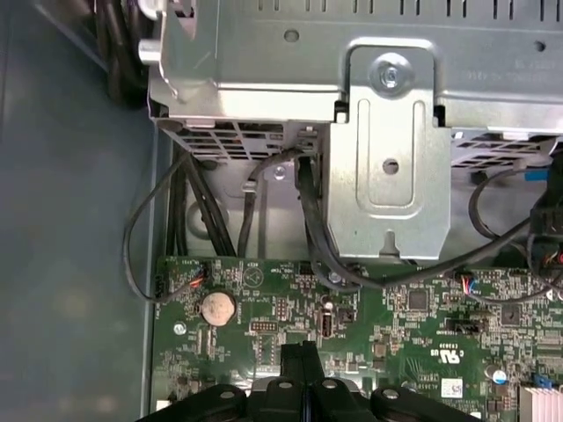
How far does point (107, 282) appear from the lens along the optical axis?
160 millimetres

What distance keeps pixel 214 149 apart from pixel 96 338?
11.1 centimetres

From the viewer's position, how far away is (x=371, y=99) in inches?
5.42

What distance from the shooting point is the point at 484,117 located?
0.458 ft

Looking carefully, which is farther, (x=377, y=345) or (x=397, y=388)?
(x=377, y=345)

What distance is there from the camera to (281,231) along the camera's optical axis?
0.759 feet

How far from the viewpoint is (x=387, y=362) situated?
0.700 feet

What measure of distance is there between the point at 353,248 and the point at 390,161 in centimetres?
3.7

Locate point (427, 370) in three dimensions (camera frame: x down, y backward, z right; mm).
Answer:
(96, -213, 91)

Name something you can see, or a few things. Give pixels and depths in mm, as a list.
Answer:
- silver drive cage (387, 132): 137 mm

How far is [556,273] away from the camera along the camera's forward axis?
21.1 centimetres

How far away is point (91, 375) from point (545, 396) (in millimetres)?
247

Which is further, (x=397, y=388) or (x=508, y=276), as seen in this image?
(x=508, y=276)

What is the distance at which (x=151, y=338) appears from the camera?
0.215 m

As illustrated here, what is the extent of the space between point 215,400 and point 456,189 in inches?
8.15

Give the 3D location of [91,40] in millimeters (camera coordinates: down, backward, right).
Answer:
(-68, -134, -73)

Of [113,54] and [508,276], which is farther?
[508,276]

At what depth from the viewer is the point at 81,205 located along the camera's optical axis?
13.6 cm
